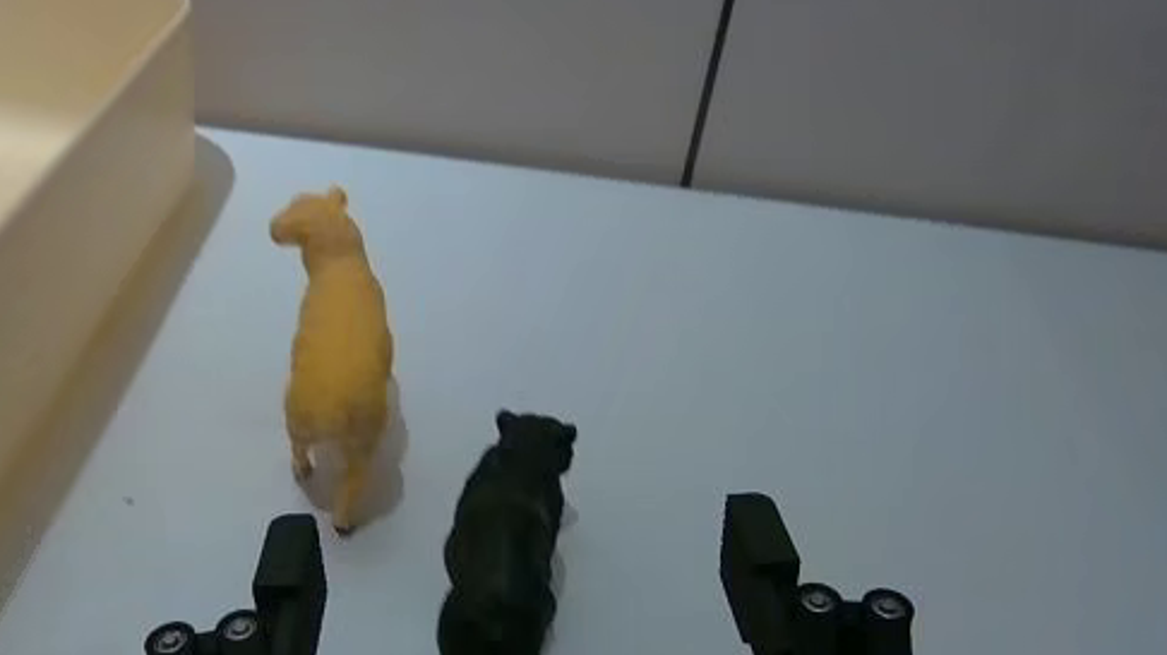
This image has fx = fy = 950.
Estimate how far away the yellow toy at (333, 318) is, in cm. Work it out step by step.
Real size ≈ 10.0 cm
Edge pixels: (325, 193), (349, 531)
Apparent size = √((349 − 325)² + (531 − 193)²) = 339 px
Depth = focal length × real size ÷ apparent size = 950 × 10.0 ÷ 339 = 28.0 cm
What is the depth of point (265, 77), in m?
0.430
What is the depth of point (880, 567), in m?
0.287
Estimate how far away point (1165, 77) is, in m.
0.386
